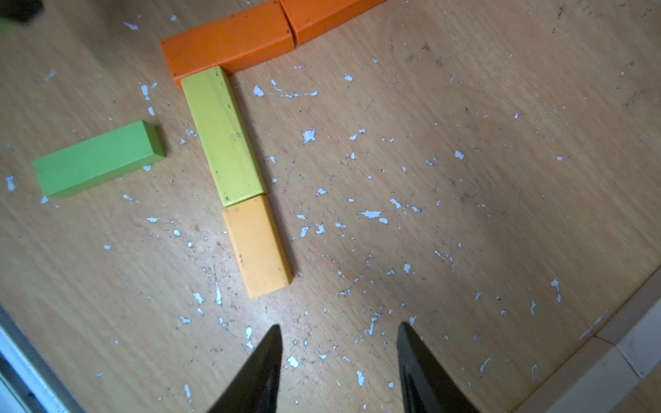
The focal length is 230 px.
What's the real length of the yellow-orange block seen at column 255, row 246, longest dimension in centimetres? Reply in plain English. That's around 6.0 cm.
7 cm: is the yellow-orange block seen at column 255, row 246 wider than that? Answer yes or no. No.
What is the depth value of the yellow-green block seen at column 221, row 136 in centimetres? Reply in plain English. 16.0 cm from the camera.
Estimate, in the real 3D scene, the distance from the yellow-orange block seen at column 255, row 246 to the yellow-green block seen at column 221, row 136. Report lengths in centimetres. Reply in plain English. Around 7.5 cm.
